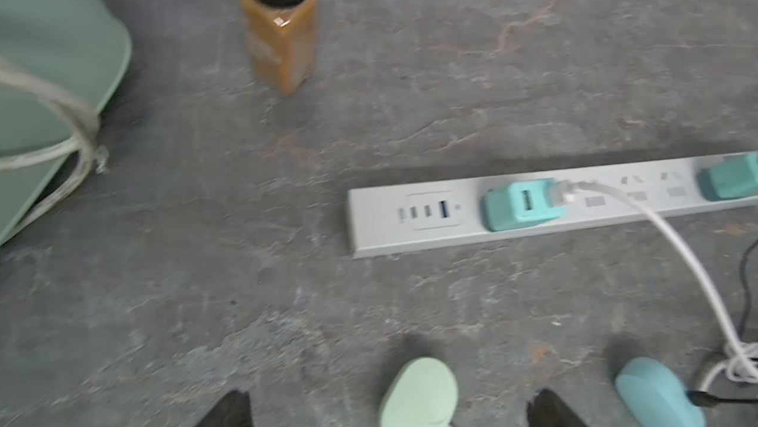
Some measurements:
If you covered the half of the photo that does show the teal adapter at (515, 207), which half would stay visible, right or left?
left
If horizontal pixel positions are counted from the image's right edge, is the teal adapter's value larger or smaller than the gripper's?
smaller
